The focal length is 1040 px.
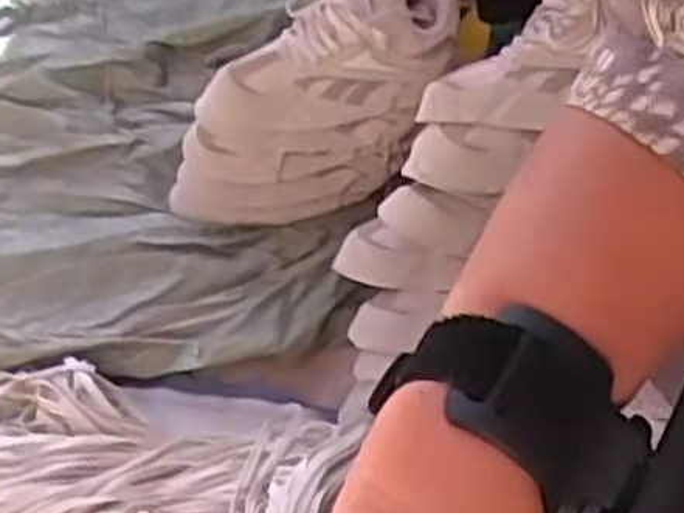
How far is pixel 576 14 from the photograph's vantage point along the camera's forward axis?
82.2 cm

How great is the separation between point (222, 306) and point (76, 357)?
14.4 cm

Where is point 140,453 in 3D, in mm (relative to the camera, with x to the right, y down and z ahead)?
(-162, 158, 848)

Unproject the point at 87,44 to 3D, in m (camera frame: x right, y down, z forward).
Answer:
(-0.320, -0.268, 1.315)

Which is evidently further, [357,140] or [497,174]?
[357,140]

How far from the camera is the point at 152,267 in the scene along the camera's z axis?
1013 mm

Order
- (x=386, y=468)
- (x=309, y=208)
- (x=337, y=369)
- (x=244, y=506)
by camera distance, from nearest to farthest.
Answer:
(x=386, y=468) → (x=244, y=506) → (x=337, y=369) → (x=309, y=208)

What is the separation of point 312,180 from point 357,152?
6.0cm

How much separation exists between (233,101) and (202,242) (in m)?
0.15

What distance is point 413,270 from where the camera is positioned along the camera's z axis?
2.888 ft

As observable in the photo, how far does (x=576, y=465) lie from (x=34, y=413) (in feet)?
2.30

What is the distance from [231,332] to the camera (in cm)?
95.3

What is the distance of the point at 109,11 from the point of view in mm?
1354

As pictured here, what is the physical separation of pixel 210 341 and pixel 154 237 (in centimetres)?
14.9

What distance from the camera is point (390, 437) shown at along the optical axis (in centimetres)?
25.4

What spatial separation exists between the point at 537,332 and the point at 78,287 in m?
0.80

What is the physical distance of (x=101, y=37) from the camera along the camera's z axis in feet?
4.34

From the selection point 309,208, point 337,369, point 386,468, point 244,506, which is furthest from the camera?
point 309,208

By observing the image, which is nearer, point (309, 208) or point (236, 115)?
point (236, 115)

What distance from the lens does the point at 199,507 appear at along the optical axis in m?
0.79

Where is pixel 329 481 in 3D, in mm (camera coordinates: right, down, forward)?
(-9, 160, 745)

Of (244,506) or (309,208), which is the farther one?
(309,208)

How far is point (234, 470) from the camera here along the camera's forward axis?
32.50 inches
